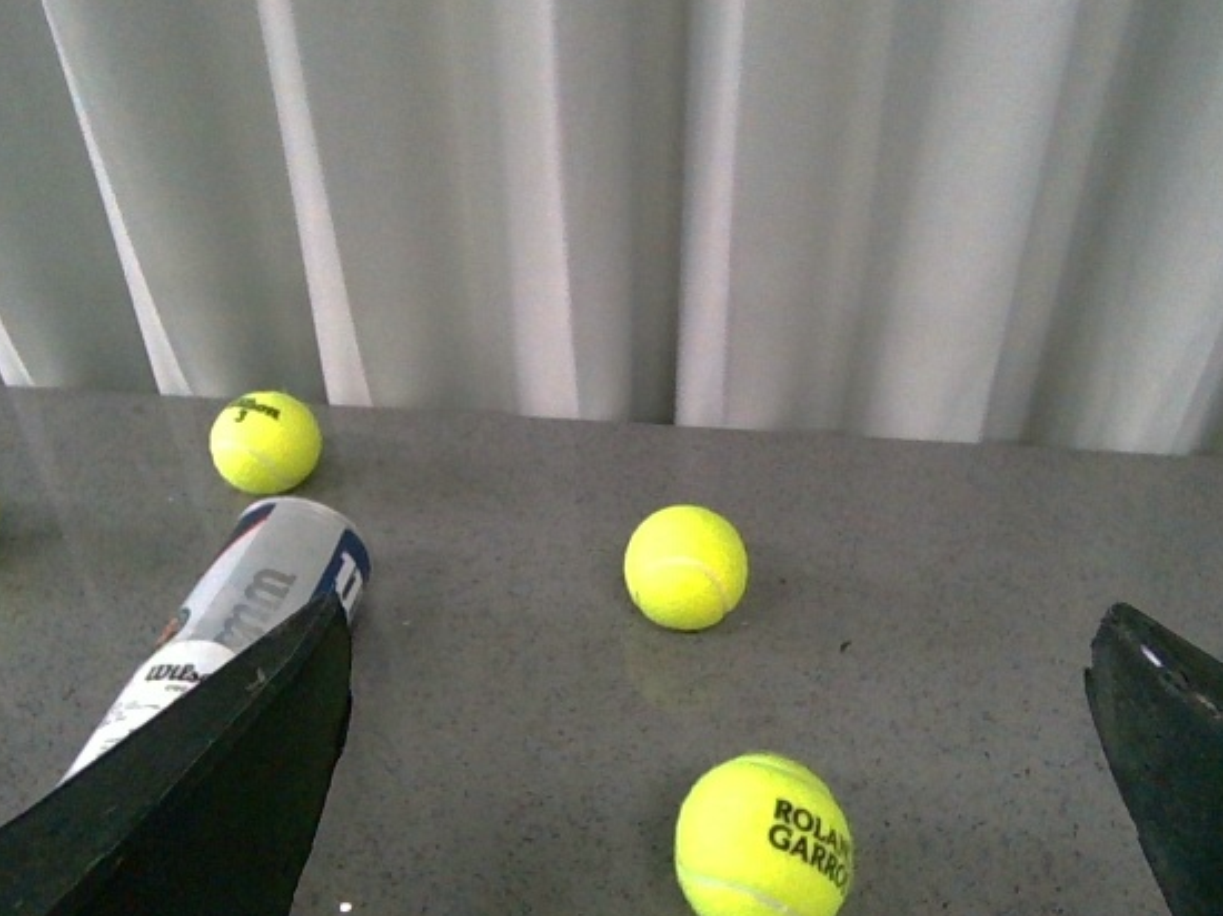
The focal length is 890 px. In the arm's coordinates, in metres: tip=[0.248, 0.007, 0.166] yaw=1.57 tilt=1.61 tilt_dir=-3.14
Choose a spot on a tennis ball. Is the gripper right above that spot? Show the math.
Tennis ball: at (761, 830)
Where the gripper would land: below the image
Offset right in the image ≈ 0.031 m
Offset up in the image ≈ 0.130 m
Image right, in the arm's axes = (cos(yaw), sin(yaw)) = (cos(1.57), sin(1.57)) = (0.001, 1.000)
Image up, in the arm's axes = (-sin(yaw), cos(yaw)) = (-1.000, 0.001)
Move = offset right × image right + offset up × image up = 0.031 × (0.001, 1.000) + 0.130 × (-1.000, 0.001) = (-0.130, 0.031) m
New position = tip + move = (0.248, 0.007) + (-0.130, 0.031) = (0.118, 0.038) m
Length of the move = √((-0.130)² + 0.031²) = 0.134 m
Lined up (within 0.02 m)? 0.134 ≥ 0.02, so no
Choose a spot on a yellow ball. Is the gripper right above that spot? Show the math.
Yellow ball: at (688, 568)
Where the gripper would land: below the image
Offset right in the image ≈ 0.013 m
Offset up in the image ≈ 0.296 m
Image right, in the arm's axes = (cos(yaw), sin(yaw)) = (cos(1.57), sin(1.57)) = (0.001, 1.000)
Image up, in the arm's axes = (-sin(yaw), cos(yaw)) = (-1.000, 0.001)
Move = offset right × image right + offset up × image up = 0.013 × (0.001, 1.000) + 0.296 × (-1.000, 0.001) = (-0.296, 0.013) m
New position = tip + move = (0.248, 0.007) + (-0.296, 0.013) = (-0.048, 0.020) m
Length of the move = √((-0.296)² + 0.013²) = 0.296 m
Lined up (within 0.02 m)? 0.296 ≥ 0.02, so no
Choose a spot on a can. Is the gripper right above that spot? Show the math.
Can: at (292, 552)
Where the gripper would land: below the image
Offset right in the image ≈ -0.186 m
Offset up in the image ≈ 0.283 m
Image right, in the arm's axes = (cos(yaw), sin(yaw)) = (cos(1.57), sin(1.57)) = (0.001, 1.000)
Image up, in the arm's axes = (-sin(yaw), cos(yaw)) = (-1.000, 0.001)
Move = offset right × image right + offset up × image up = -0.186 × (0.001, 1.000) + 0.283 × (-1.000, 0.001) = (-0.283, -0.186) m
New position = tip + move = (0.248, 0.007) + (-0.283, -0.186) = (-0.035, -0.179) m
Length of the move = √((-0.283)² + (-0.186)²) = 0.339 m
Lined up (within 0.02 m)? 0.339 ≥ 0.02, so no
